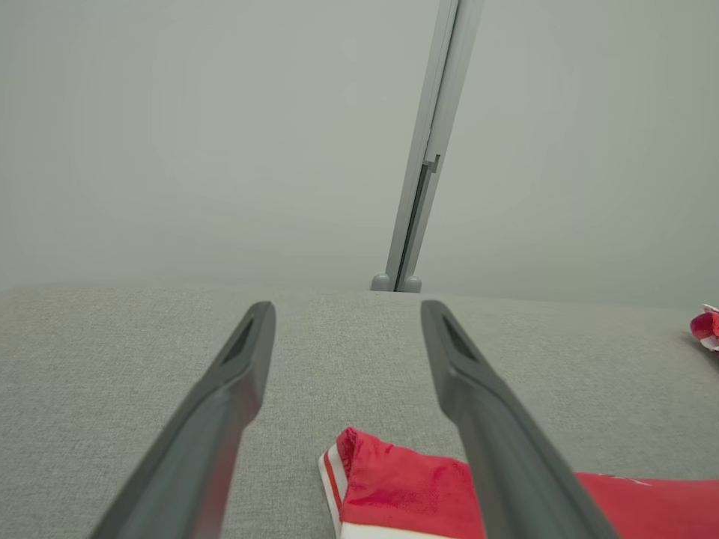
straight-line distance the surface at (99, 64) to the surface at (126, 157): 147 millimetres.
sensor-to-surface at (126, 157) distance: 643 millimetres.
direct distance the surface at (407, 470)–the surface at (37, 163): 790 millimetres.
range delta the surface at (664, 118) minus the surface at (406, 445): 489 millimetres.
